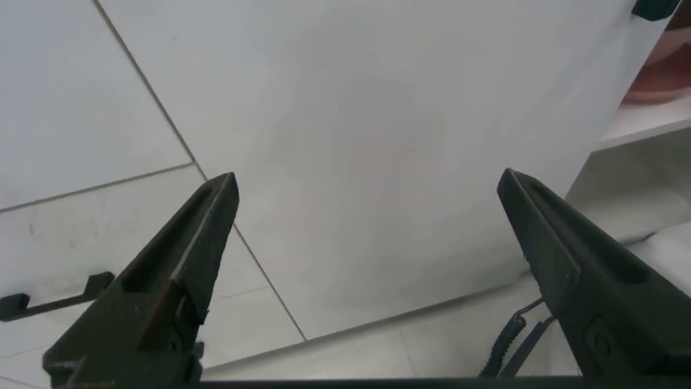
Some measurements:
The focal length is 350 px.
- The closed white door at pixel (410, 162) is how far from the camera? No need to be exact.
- The closed white door at pixel (410, 162) appears at a camera distance of 30 cm.
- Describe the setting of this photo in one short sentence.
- It is an indoor spot facing plain white panels that look like cabinet fronts.
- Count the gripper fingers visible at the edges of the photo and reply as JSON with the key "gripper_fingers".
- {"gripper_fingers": 2}
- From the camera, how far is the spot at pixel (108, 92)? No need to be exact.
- From the lens, the spot at pixel (108, 92) is about 19 cm away.
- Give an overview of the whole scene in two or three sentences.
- A large white panel fills the middle of the view, with more white panels and a dark bar-shaped handle to the left. Dark cables hang near the bottom right, and a reddish-pink object sits on a white shelf at the upper right. Dark parts of the gripper frame the lower left and right.
